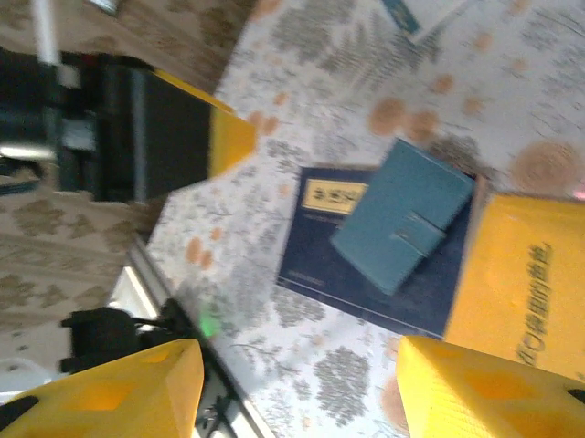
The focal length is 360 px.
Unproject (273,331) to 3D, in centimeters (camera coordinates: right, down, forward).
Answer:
(-2.3, 11.9, 37.5)

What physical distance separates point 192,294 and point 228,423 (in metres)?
0.178

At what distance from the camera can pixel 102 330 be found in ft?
1.195

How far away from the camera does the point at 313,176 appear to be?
0.372m

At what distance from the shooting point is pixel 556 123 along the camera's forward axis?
0.797ft

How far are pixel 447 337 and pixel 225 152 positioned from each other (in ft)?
0.621

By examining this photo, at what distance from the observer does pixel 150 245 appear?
627mm

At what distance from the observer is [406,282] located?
0.908ft

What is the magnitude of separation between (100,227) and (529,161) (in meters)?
0.655

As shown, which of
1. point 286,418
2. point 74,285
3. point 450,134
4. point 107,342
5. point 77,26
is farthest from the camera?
point 74,285

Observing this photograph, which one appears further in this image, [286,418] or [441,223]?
[286,418]

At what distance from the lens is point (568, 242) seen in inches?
8.25

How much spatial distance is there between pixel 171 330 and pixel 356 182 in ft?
1.068

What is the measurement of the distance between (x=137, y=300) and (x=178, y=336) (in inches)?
7.66

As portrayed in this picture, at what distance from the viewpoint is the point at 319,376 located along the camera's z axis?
32.2cm

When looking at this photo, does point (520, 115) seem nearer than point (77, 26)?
Yes

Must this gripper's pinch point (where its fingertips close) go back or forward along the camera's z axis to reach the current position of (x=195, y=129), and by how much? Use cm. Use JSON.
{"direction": "forward", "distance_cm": 7.0}

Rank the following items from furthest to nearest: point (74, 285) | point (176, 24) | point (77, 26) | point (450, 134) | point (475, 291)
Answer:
point (74, 285)
point (176, 24)
point (77, 26)
point (450, 134)
point (475, 291)

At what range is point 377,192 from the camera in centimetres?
29.0

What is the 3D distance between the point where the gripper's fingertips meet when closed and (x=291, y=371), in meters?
0.276

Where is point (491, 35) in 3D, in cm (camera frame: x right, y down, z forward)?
(16.2, -15.2, 29.1)

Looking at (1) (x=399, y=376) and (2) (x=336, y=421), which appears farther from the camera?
(2) (x=336, y=421)

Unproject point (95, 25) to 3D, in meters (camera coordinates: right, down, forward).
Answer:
(-0.300, -0.291, 0.530)

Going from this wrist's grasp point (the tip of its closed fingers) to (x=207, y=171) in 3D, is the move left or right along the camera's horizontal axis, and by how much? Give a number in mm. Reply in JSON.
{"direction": "left", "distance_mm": 44}

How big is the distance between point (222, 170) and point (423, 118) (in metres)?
0.213

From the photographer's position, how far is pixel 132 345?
37.5cm

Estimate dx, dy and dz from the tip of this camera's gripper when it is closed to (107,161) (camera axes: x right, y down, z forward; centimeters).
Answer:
(-8.9, -6.2, 7.2)
